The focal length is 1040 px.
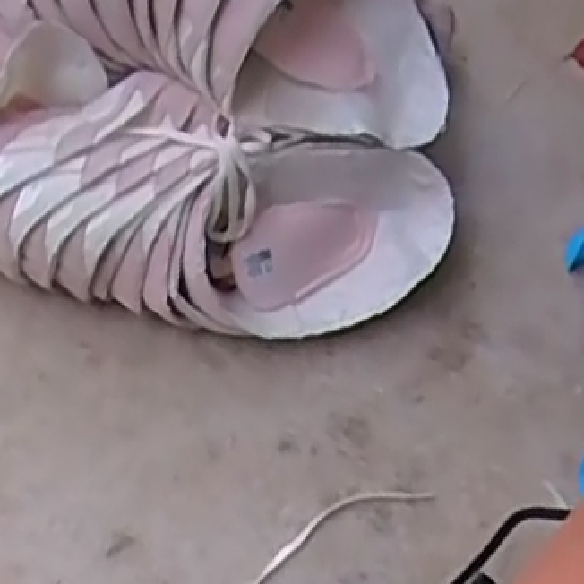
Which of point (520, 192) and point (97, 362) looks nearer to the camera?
point (97, 362)

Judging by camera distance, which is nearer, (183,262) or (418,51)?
(183,262)

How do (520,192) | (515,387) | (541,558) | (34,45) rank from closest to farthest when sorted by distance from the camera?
1. (541,558)
2. (34,45)
3. (515,387)
4. (520,192)

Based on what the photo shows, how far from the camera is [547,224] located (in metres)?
1.025

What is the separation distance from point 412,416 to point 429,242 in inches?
5.68

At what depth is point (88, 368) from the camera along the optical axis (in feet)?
2.807

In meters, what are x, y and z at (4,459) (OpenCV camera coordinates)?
(-0.222, 0.130, 0.798)

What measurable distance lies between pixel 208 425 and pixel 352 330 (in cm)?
14.7

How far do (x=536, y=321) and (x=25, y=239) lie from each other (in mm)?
451

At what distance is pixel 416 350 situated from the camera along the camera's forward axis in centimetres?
90.2

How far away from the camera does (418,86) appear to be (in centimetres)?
92.2

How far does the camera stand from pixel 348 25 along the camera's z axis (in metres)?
0.878

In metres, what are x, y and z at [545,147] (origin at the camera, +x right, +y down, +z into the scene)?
(0.255, -0.145, 1.054)

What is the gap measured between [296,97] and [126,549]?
1.262 feet

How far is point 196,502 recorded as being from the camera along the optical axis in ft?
2.577

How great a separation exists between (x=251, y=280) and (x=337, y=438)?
0.481 feet

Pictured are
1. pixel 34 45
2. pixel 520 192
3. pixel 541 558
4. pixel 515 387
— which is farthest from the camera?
pixel 520 192

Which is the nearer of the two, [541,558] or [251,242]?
[541,558]

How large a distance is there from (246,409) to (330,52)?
30.3cm

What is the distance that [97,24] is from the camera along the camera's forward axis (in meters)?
0.821

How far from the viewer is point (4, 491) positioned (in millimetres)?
785

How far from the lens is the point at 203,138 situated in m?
0.810

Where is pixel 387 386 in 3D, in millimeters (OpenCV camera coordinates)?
(81, 79, 881)
